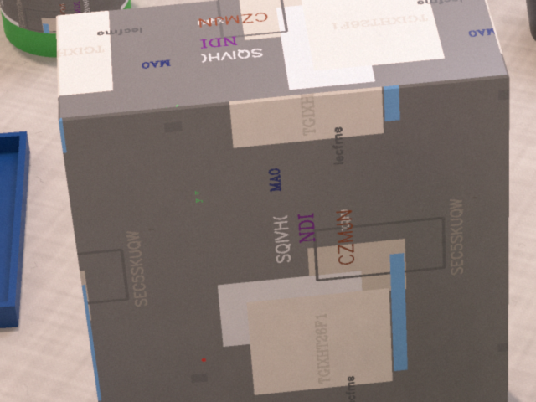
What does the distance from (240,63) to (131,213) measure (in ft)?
0.220

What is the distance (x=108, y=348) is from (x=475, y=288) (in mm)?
140

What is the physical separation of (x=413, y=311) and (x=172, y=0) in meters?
0.403

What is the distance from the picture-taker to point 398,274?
86.1 cm

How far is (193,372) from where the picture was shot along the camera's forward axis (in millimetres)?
882

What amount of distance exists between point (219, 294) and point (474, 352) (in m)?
0.104

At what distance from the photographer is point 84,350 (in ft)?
3.314

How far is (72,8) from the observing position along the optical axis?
1.177m

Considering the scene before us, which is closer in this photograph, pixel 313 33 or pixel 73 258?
pixel 313 33

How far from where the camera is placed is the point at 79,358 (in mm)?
1006

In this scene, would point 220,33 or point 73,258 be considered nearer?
point 220,33

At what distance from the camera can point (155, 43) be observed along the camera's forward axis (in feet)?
2.758

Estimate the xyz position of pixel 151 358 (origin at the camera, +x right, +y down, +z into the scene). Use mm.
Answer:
(-44, 60, 876)

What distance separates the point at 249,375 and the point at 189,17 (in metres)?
0.140

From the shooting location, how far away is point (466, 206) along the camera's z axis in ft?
2.771

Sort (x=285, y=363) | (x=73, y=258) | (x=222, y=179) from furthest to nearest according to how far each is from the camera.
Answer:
1. (x=73, y=258)
2. (x=285, y=363)
3. (x=222, y=179)

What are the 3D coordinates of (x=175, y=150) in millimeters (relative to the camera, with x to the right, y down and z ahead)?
(-33, -18, 818)

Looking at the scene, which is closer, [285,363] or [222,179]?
[222,179]

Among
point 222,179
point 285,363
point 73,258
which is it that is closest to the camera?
point 222,179

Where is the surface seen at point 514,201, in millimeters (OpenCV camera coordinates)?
(115, 0, 1076)

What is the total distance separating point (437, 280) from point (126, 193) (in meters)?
0.124

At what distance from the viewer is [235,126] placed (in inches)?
32.06

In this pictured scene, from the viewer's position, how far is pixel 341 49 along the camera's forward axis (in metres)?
0.830
